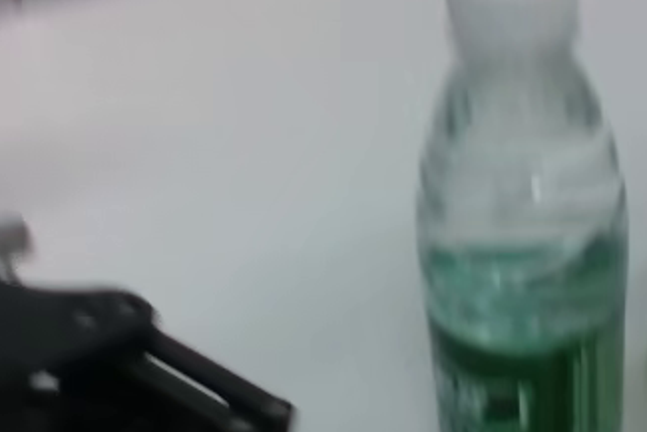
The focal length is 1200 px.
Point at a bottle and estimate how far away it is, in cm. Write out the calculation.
Location: (522, 204)
Edge pixels: (419, 232), (626, 232)
Apparent size = 626 - 419 = 207 px
True size ≈ 5.6 cm
Distance from the camera = focal length * true size / apparent size = 1200 * 5.6 / 207 = 32.5 cm
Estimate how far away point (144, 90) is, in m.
0.608
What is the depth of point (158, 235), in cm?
51.8
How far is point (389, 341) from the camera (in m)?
0.459
